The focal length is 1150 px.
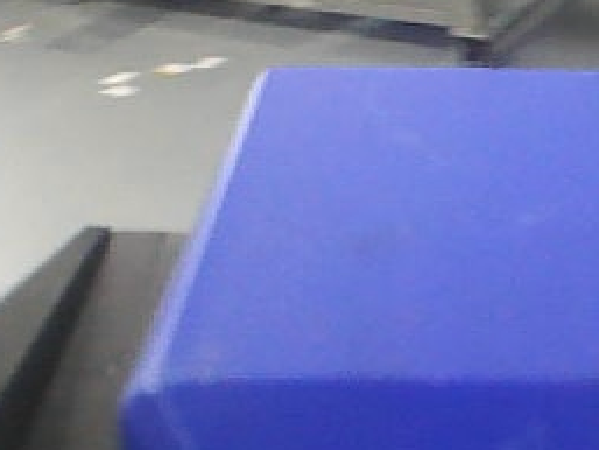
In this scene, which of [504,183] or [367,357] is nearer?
[367,357]

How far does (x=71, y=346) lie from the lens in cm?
10.6

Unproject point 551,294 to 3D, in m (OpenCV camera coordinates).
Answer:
(0.019, 0.005, 0.086)

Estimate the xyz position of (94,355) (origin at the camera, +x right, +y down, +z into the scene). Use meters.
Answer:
(-0.018, 0.011, 0.105)

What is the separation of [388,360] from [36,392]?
0.107 ft

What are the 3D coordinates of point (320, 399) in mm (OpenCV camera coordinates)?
(1, 11, 78)

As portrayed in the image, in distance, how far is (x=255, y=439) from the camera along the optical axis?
0.08m

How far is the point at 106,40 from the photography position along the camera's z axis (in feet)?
9.90

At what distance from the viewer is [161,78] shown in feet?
9.12

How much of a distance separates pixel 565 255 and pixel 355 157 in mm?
24

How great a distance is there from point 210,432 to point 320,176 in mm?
31

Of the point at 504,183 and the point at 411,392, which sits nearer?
the point at 411,392

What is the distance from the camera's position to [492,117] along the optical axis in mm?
113

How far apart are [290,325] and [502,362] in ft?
0.05

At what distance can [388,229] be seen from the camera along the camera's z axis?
95 mm

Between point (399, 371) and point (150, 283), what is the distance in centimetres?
4.3

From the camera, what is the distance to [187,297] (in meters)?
0.09

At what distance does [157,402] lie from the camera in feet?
0.26

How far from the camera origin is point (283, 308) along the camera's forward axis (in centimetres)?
8.5
